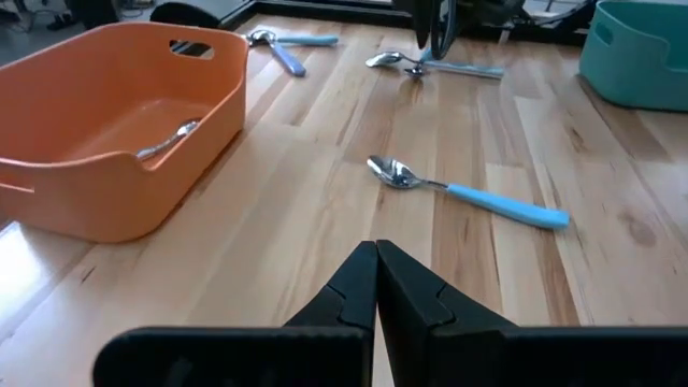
Question: If I'm looking through this camera, how far away is the spot at [658, 217] (cm)? Leave out the unit.
Answer: 26.7

Question: Which of these two is further from the camera: the spot at [135, 167], the spot at [419, 51]?
Answer: spot at [419, 51]

Question: Report the depth value at the spot at [166, 196]. In cm, please. Leave out the unit.
Answer: 24.2

Question: How far is the spot at [344, 148] from where the picture was taken (cm)? Leave out the unit.
Answer: 32.3

Question: What's the distance from my viewpoint to the spot at [553, 126] (cm)? Leave out the unit.
Answer: 36.3

Question: What's the length of the vector from the spot at [658, 217] to the spot at [344, 148] (cm)? Leave out the unit.
Answer: 25.7

